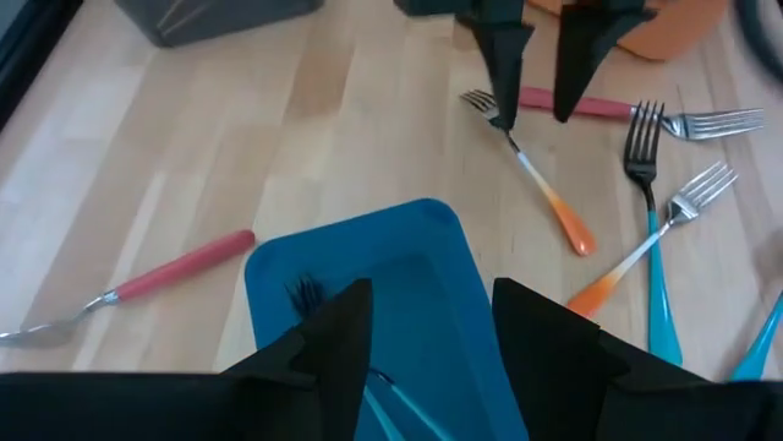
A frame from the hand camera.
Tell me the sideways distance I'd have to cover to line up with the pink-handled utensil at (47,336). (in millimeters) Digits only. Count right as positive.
-252
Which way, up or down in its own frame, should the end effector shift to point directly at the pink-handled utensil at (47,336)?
down
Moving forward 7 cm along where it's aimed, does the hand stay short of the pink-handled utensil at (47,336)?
Yes.
